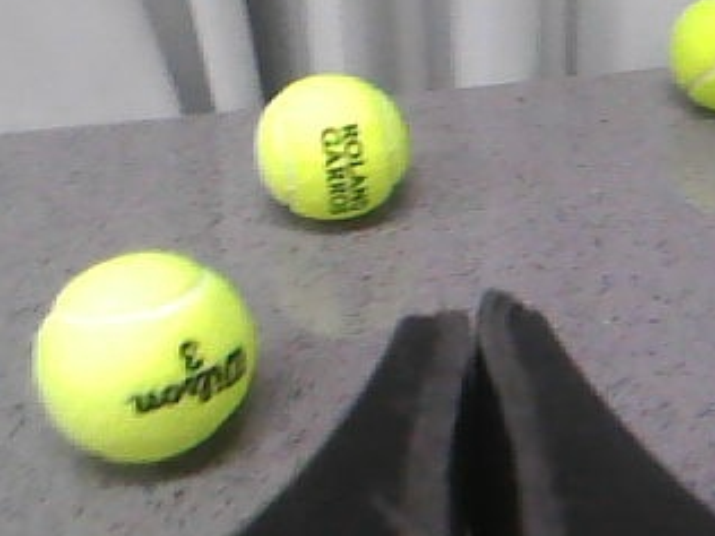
The camera's distance to point <700, 28> is greater than its distance to point <290, 460> by 174 millimetres.
Along the camera's viewing axis, point <616, 44> is 656 millimetres out.
Measured from the camera, point <406, 105> is 628 millimetres away.
The distance from the camera to point <265, 424> comes out to 403 millimetres.
From point <290, 460> to point <684, 152> it is 277 millimetres.
The z-distance from the camera to point <684, 152> is 551 millimetres.
